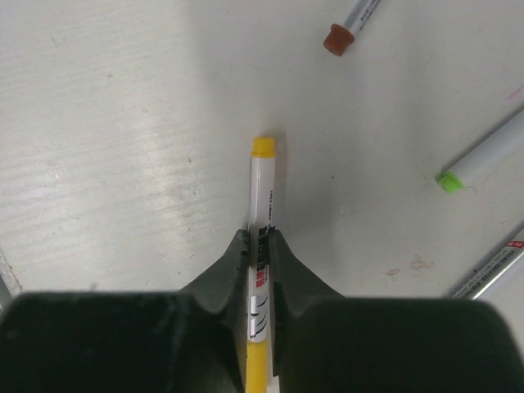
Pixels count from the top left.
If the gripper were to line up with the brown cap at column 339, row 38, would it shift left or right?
right
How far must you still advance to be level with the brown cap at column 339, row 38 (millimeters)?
Looks like 41mm.
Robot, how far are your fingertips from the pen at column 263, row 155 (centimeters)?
About 4.0cm.
